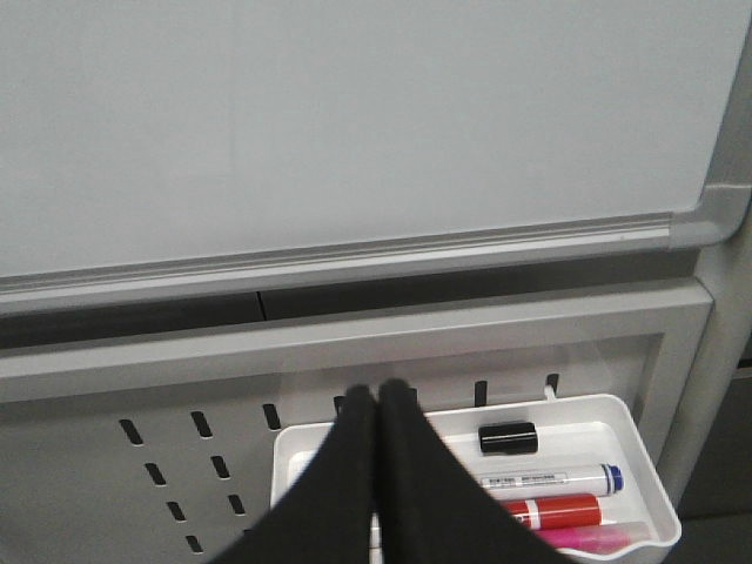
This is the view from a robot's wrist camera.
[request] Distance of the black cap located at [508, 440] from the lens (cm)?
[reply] 33.0 centimetres or so.
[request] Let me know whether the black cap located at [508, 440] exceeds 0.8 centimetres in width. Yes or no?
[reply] yes
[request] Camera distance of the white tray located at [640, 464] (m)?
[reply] Maybe 0.302 metres.
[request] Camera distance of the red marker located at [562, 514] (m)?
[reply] Approximately 0.291 metres.
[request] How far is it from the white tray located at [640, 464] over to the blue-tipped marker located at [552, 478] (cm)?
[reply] About 4.5 centimetres, straight-line.
